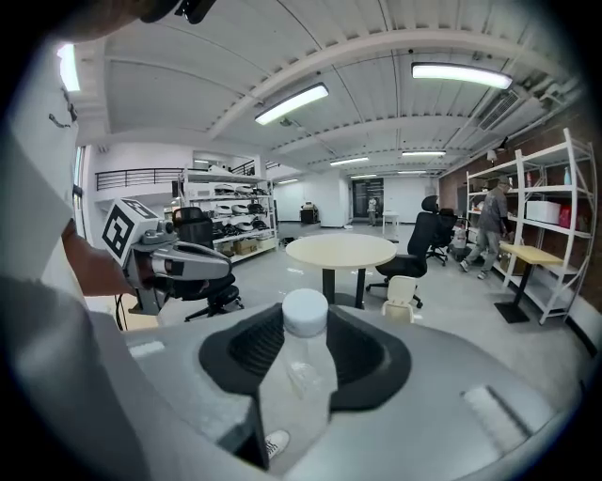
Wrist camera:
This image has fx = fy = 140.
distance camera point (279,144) About 315.2 cm
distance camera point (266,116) About 153.8 cm
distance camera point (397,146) About 314.3 cm
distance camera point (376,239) About 129.3 cm
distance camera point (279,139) About 290.9 cm
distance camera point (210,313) About 113.5 cm
